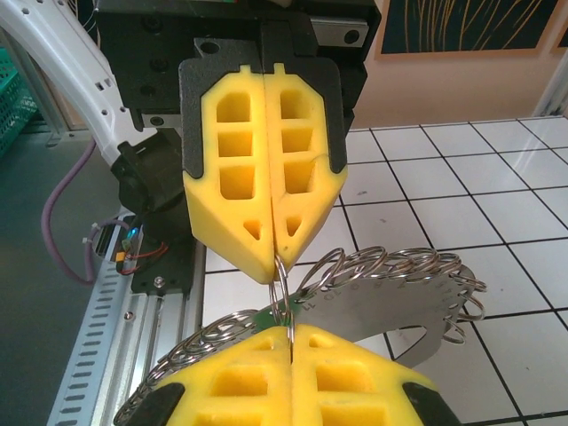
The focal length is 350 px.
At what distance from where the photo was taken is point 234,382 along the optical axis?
7.2 cm

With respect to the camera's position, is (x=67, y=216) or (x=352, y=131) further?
(x=352, y=131)

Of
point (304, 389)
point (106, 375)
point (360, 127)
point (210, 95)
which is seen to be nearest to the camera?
point (304, 389)

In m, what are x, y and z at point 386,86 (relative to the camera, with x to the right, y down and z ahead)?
(0.204, -0.258, 0.693)

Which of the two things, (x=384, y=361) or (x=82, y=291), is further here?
(x=82, y=291)

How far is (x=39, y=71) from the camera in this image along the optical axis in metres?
0.601

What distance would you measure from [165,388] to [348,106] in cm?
13.8

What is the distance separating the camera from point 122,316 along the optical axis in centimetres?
39.7

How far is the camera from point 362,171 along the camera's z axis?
0.580 m

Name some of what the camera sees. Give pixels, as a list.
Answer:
- flat silvery plate (399, 302)

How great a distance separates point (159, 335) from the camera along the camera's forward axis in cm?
38.3

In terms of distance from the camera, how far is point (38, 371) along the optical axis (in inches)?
13.96

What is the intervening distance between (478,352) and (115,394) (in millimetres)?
369

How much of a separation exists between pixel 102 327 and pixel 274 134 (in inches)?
14.74

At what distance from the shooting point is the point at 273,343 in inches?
3.17

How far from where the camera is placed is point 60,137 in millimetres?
664

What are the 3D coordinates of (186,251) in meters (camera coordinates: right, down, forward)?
(-0.124, 0.045, 0.449)

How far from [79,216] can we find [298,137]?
19.81 inches
